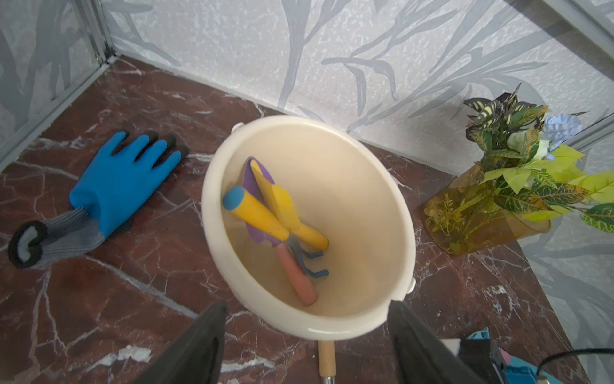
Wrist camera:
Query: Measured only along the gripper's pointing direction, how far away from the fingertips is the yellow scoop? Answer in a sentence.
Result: Along the tool axis, the yellow scoop sits beyond the tool tip by 12.8 centimetres.
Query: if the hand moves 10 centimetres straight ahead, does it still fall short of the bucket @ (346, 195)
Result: yep
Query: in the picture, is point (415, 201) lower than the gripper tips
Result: Nope.
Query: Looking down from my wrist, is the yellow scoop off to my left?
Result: yep
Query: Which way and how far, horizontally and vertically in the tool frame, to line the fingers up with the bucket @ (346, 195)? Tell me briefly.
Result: Shift 6.0 centimetres right and 6.0 centimetres down.
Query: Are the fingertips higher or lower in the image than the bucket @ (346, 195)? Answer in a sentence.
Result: The fingertips are lower in the image.
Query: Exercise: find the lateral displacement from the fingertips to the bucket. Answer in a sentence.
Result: The left/right gap between the gripper fingers and the bucket measures 6.0 centimetres right.
